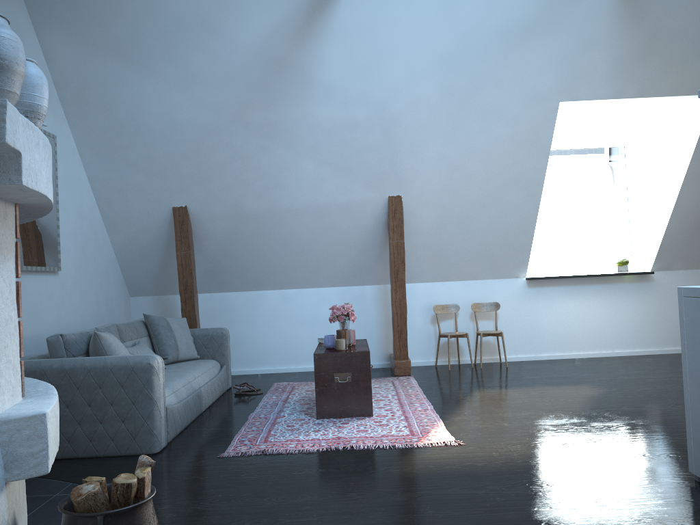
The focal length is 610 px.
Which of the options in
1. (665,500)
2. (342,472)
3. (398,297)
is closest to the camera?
(665,500)

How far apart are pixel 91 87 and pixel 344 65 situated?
2.26m

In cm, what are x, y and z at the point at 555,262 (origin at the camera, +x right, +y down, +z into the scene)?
(765, -1, 2258)

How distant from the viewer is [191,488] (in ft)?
10.2

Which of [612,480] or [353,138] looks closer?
[612,480]

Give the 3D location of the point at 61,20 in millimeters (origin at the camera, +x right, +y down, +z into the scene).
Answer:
(-2394, -2014, 5038)

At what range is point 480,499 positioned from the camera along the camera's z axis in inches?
109

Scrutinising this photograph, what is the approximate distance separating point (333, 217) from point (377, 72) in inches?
63.5

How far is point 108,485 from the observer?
90.3 inches

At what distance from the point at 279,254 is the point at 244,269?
1.51 feet

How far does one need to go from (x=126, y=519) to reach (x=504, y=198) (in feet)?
16.7

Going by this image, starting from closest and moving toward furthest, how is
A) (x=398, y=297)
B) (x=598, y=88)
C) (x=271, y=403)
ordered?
(x=271, y=403) → (x=598, y=88) → (x=398, y=297)

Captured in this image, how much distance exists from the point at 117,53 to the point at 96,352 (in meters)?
2.70

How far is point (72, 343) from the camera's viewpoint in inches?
163

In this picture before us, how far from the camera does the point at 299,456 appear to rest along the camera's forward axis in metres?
3.60

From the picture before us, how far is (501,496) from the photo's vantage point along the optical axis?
110 inches

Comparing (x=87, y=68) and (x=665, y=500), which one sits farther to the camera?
(x=87, y=68)

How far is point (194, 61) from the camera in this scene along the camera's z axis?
17.4 feet

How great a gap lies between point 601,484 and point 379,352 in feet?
13.7

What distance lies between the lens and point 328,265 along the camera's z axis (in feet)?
22.3

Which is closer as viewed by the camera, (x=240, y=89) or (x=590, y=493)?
(x=590, y=493)

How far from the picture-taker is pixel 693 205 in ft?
21.1

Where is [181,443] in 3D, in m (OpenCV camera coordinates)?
(-1.11, 1.20, 4.01)
